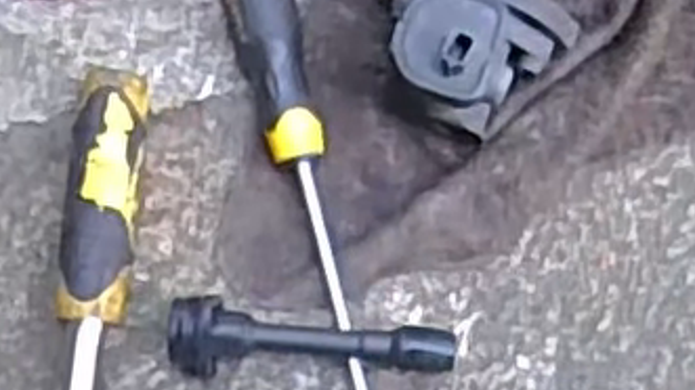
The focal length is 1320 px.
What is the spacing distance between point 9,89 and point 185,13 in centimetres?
8.9

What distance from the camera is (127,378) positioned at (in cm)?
57.9

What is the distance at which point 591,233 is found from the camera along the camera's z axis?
0.592 m

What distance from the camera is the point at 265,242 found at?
589 mm

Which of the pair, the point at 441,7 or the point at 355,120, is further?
the point at 355,120

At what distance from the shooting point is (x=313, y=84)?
1.982ft

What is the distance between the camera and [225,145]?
0.603 meters

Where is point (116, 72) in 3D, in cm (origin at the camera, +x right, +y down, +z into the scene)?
(-10.2, -5.4, 57.8)

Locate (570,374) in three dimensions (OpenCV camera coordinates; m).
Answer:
(0.095, 0.077, 0.578)

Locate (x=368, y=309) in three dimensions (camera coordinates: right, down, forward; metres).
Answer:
(0.009, 0.050, 0.583)

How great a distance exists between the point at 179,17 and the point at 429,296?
0.566 ft

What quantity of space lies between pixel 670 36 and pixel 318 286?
19.6 cm

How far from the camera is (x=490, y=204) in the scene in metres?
0.576

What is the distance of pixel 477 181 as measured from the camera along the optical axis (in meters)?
0.578

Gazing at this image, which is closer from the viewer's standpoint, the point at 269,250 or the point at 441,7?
the point at 441,7

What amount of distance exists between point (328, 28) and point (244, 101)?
51mm

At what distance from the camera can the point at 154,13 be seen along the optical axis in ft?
2.004

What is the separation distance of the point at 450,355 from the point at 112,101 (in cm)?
18.1

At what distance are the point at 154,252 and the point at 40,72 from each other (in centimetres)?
10.1

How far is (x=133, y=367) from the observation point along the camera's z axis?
58.1 centimetres
